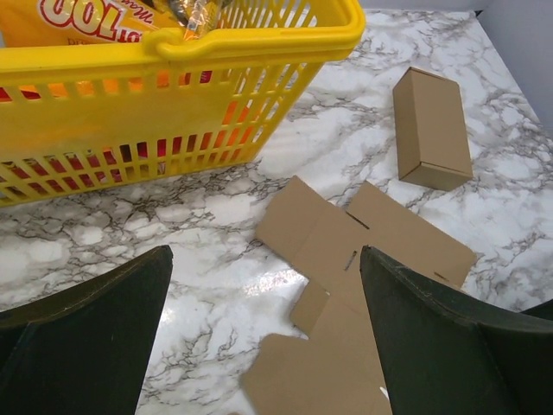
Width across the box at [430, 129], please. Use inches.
Around 4.1 in.

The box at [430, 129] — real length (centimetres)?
Around 19.1 cm.

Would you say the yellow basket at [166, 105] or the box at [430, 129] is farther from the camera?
The box.

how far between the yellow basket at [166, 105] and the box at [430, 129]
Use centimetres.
Around 39.2 cm.

